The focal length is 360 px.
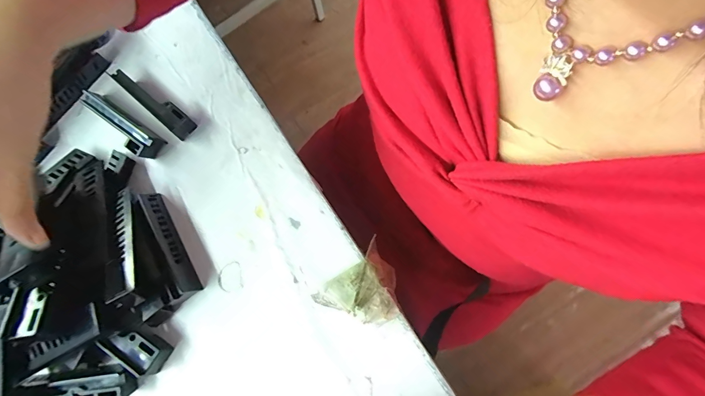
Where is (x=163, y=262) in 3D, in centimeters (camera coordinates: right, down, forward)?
(-14.7, 5.0, 27.7)

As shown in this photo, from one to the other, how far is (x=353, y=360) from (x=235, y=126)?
8.90 inches

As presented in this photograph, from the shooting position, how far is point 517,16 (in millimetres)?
170

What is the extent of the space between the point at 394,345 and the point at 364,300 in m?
0.039

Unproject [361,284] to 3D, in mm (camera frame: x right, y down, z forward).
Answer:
(6, 65, 268)

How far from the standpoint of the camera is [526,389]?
871mm

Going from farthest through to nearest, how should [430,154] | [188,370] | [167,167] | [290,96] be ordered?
[290,96], [167,167], [188,370], [430,154]

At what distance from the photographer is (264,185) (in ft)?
1.013

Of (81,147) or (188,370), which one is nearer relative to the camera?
(188,370)

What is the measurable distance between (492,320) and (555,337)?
0.579 metres

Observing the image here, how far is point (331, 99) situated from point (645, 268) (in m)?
1.125

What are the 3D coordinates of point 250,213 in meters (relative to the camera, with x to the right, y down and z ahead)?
(-0.086, 0.013, 0.301)

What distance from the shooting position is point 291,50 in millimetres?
1233

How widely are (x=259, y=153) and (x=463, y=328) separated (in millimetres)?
347

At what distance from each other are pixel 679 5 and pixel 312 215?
239mm

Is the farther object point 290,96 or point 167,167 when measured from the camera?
point 290,96

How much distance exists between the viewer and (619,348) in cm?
87.4

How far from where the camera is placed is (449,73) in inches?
7.94

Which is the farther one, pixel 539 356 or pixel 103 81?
pixel 539 356

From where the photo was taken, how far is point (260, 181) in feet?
1.017

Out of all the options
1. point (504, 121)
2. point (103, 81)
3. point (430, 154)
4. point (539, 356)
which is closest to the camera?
point (504, 121)

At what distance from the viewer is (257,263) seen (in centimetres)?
28.8

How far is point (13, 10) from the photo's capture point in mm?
193
